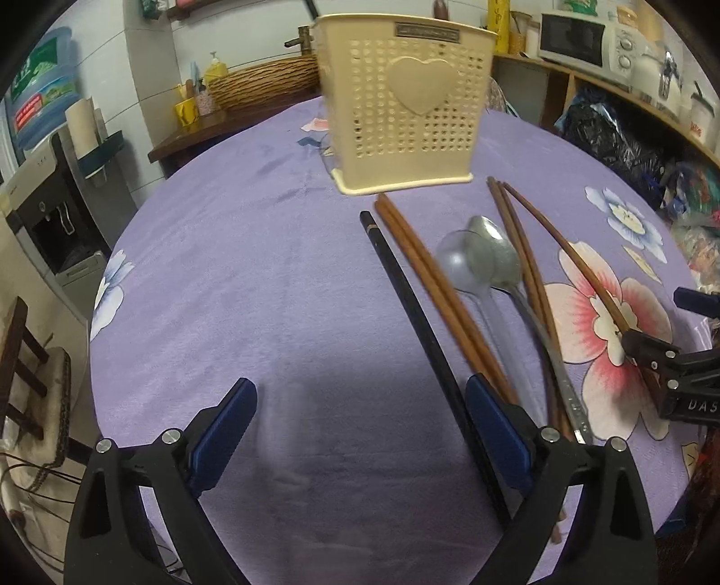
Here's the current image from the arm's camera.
<question>How far away does the spot at pixel [570, 429] sit from the point where this was shot (mm)? Number only.</question>
<answer>91</answer>
<question>Please compute the straight-line distance between the spot at pixel [570, 429] and the spot at pixel [190, 132]. Answer in mm. Number only.</question>
<answer>967</answer>
<question>The spot at pixel [461, 306] — depth (mm)? Number only.</question>
<answer>141</answer>
<question>Quick check: how far is the spot at pixel [211, 170] from the spot at pixel [257, 416] (mm)? Number only.</question>
<answer>327</answer>
